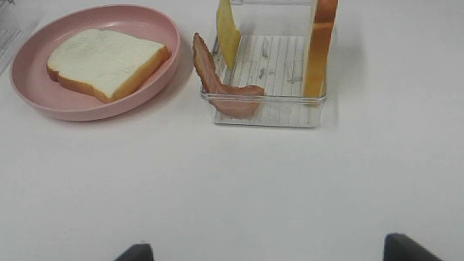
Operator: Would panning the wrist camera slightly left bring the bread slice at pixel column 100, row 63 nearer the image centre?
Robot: yes
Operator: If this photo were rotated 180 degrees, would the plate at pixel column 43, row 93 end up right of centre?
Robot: yes
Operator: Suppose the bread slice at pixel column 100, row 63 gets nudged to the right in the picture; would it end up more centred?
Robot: yes
